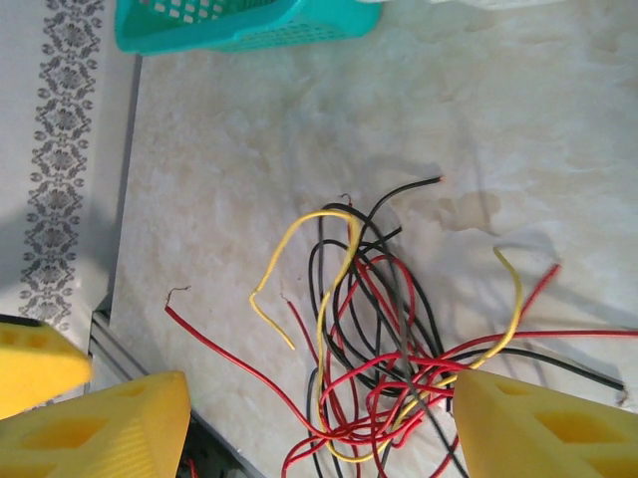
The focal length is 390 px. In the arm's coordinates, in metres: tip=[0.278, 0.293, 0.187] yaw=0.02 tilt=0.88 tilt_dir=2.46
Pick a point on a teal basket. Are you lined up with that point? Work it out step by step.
Teal basket: at (273, 27)
Where the gripper would land if it went straight down: (527, 319)
Error right in the image ~ -0.097 m
Error up in the image ~ 0.166 m
Image right, in the arm's axes = (cos(yaw), sin(yaw)) = (cos(0.02), sin(0.02)) = (1.000, 0.020)
Image up, in the arm's axes = (-sin(yaw), cos(yaw)) = (-0.020, 1.000)
Move = error right * image right + error up * image up = -0.097 * (1.000, 0.020) + 0.166 * (-0.020, 1.000) = (-0.100, 0.164) m
Target = tip + move = (0.278, 0.293) + (-0.100, 0.164) = (0.178, 0.457) m
Distance to move = sqrt((-0.100)**2 + 0.164**2) = 0.192 m
Lined up (within 0.02 m)? 0.192 >= 0.02, so no
